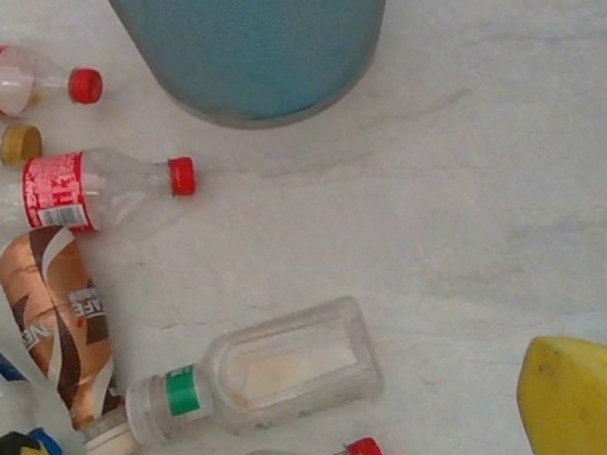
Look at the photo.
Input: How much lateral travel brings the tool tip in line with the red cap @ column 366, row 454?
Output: 8.3 cm right
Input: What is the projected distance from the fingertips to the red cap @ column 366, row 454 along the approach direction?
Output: about 18.2 cm
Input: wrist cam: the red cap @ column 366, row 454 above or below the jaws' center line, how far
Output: 26.2 cm down
